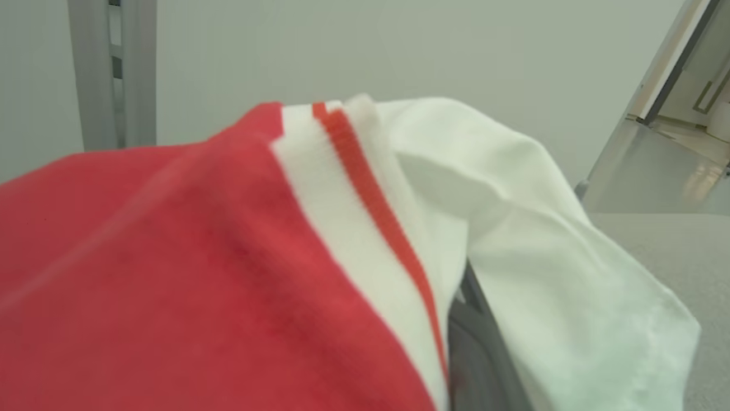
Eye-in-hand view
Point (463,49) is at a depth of 641 millimeters.
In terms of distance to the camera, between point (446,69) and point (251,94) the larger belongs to point (446,69).
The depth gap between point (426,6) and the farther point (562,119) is 236 millimeters.
